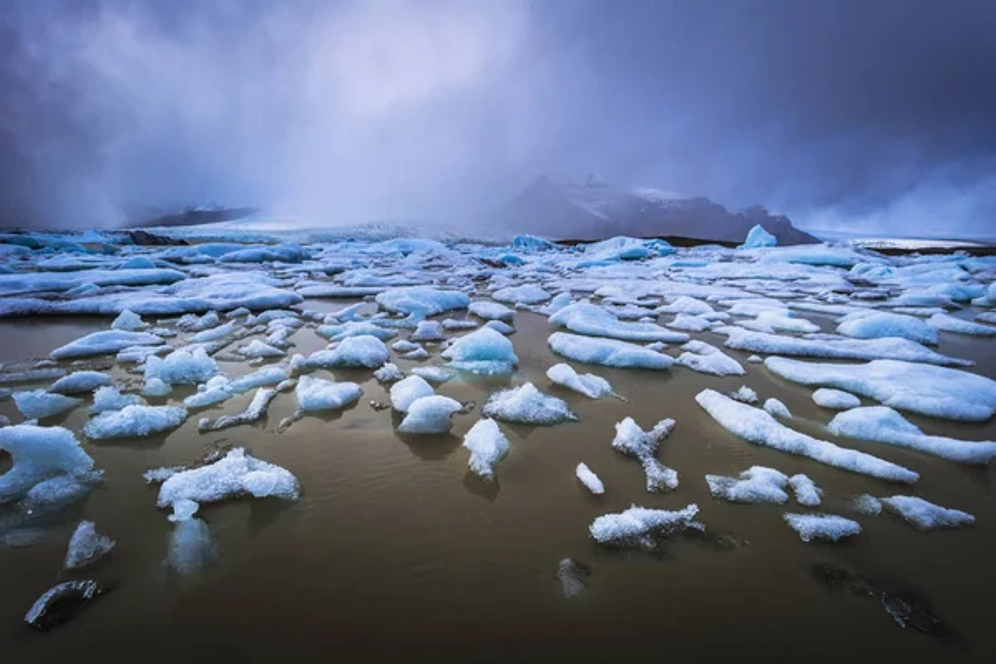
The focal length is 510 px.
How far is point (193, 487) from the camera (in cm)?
291.2
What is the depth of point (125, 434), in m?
3.50
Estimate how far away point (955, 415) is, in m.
4.00
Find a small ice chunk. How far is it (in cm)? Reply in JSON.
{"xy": [794, 440], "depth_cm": 350.8}
